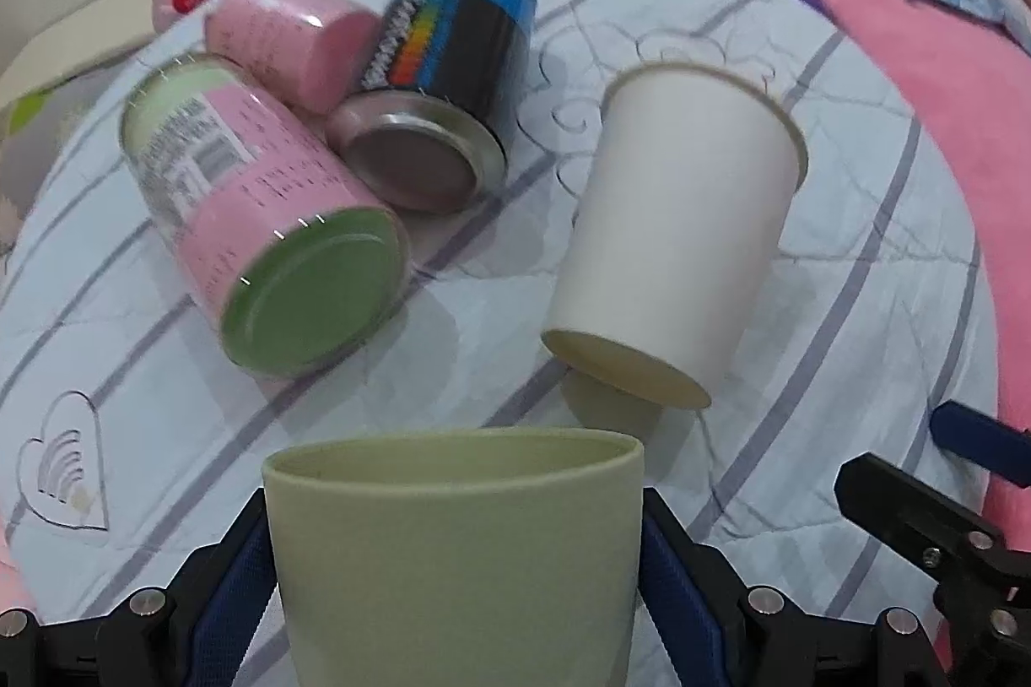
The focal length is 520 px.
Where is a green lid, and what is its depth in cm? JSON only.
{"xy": [330, 280], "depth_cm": 14.2}
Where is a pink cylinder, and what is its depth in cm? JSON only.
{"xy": [302, 40], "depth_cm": 18.1}
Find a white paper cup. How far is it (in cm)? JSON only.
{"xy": [700, 166], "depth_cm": 11.8}
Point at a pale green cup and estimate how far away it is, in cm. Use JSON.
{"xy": [456, 577], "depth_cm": 7.0}
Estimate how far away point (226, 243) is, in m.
0.126
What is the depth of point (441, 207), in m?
0.186
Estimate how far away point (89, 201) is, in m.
0.231
